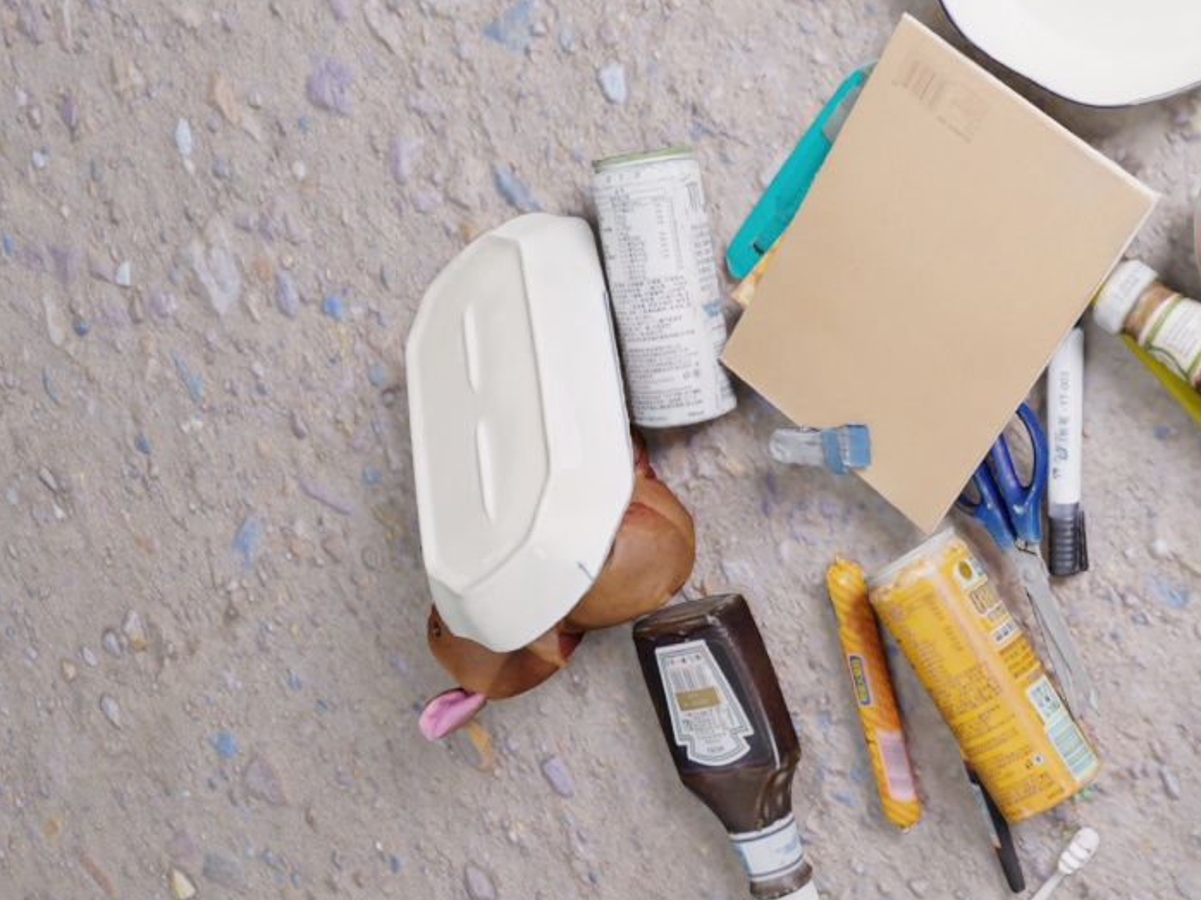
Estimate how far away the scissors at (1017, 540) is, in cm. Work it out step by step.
Edge pixels: (1019, 406), (1083, 716)
Real span across the view ≈ 16.0 cm
Apparent span = sqrt((1083 - 1019)^2 + (716 - 406)^2) = 317 px
Focal length ≈ 1580 px
Distance = focal length * real span / apparent span = 1580 * 16.0 / 317 = 79.7 cm
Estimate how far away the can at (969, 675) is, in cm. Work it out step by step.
Edge pixels: (908, 552), (1059, 805)
Real span across the view ≈ 15.1 cm
Apparent span = sqrt((1059 - 908)^2 + (805 - 552)^2) = 295 px
Distance = focal length * real span / apparent span = 1580 * 15.1 / 295 = 80.9 cm
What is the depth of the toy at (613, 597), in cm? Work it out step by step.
Edge pixels: (420, 729), (684, 505)
Real span across the view ≈ 20.1 cm
Apparent span = sqrt((684 - 420)^2 + (729 - 505)^2) = 346 px
Distance = focal length * real span / apparent span = 1580 * 20.1 / 346 = 91.8 cm
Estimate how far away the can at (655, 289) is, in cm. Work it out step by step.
Edge pixels: (639, 154), (687, 426)
Real span across the view ≈ 14.9 cm
Apparent span = sqrt((687 - 639)^2 + (426 - 154)^2) = 276 px
Distance = focal length * real span / apparent span = 1580 * 14.9 / 276 = 85.3 cm
